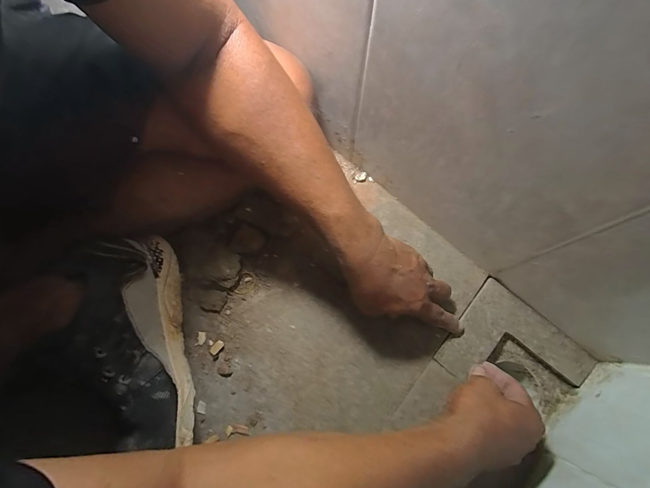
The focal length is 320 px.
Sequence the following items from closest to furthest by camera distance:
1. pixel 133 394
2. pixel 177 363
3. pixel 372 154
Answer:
pixel 133 394 → pixel 177 363 → pixel 372 154

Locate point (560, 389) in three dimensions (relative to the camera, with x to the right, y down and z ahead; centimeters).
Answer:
(30.6, 18.8, 42.1)

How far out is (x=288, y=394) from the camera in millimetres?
398

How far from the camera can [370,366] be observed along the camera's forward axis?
40.7 cm

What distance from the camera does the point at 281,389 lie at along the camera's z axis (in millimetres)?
399

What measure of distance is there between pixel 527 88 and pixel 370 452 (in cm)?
29.5

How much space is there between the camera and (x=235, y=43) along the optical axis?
260 mm

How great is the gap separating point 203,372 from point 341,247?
0.804 feet

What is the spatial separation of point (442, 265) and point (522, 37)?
0.291 m

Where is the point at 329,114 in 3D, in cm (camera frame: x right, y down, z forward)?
(0.5, -16.8, 42.2)

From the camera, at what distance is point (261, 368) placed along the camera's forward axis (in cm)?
40.5

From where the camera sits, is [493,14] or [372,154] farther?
[372,154]

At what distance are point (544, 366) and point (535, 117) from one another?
1.127 ft

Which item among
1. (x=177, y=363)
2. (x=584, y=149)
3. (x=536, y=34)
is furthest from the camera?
(x=177, y=363)

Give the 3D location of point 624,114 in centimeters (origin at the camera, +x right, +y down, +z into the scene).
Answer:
(17.7, -7.6, 19.1)

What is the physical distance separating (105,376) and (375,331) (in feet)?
0.968

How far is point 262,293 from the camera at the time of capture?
1.417 feet

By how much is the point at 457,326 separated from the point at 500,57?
0.306 m

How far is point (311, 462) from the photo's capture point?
0.790ft

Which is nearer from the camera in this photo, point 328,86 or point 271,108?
point 271,108

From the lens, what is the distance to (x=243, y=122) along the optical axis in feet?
0.901

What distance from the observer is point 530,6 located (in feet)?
0.611
